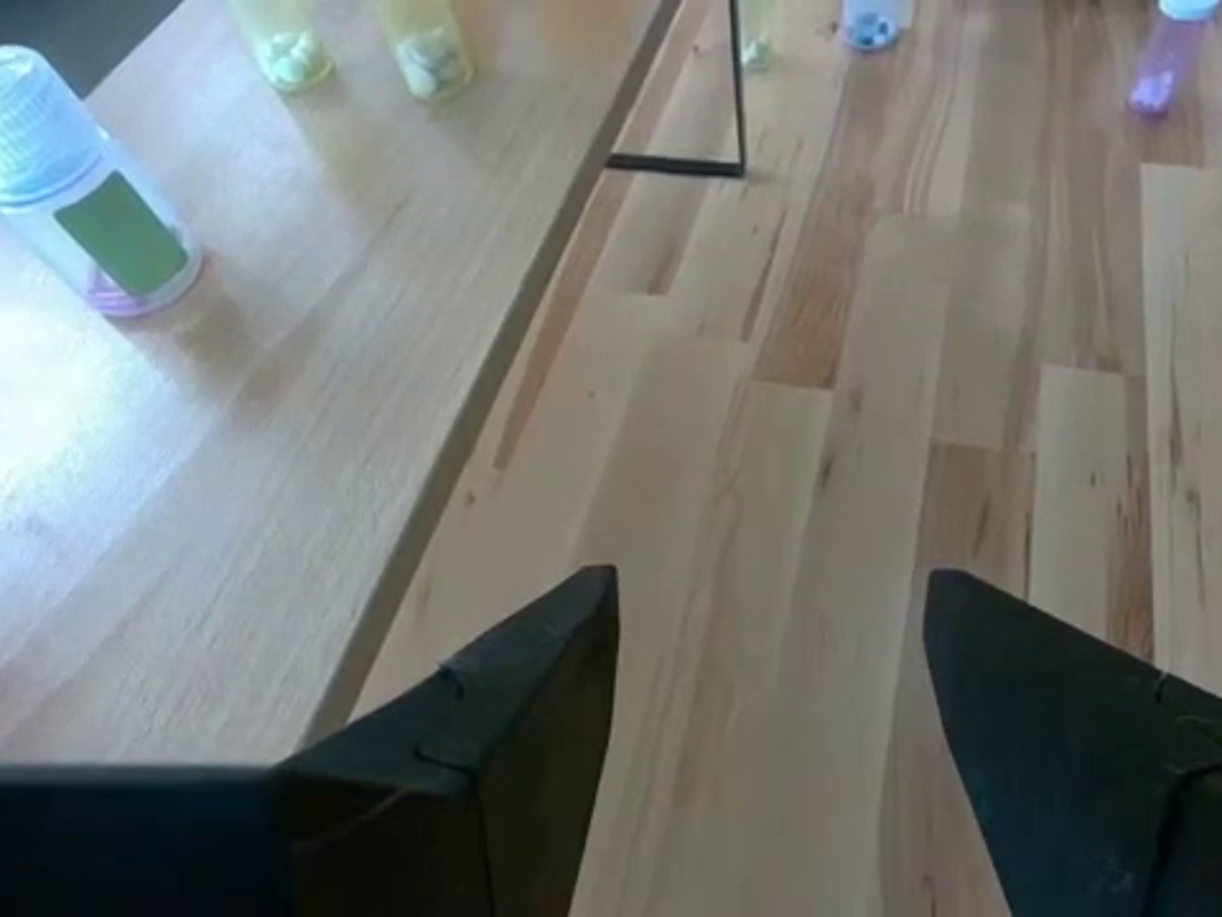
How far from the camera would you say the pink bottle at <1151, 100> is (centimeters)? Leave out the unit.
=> 44.3
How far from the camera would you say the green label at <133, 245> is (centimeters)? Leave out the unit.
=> 21.4
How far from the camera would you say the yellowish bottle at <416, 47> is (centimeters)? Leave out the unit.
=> 26.0
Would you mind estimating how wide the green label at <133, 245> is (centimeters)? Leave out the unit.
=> 1.9
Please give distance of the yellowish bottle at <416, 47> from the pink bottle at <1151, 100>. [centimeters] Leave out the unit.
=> 38.5
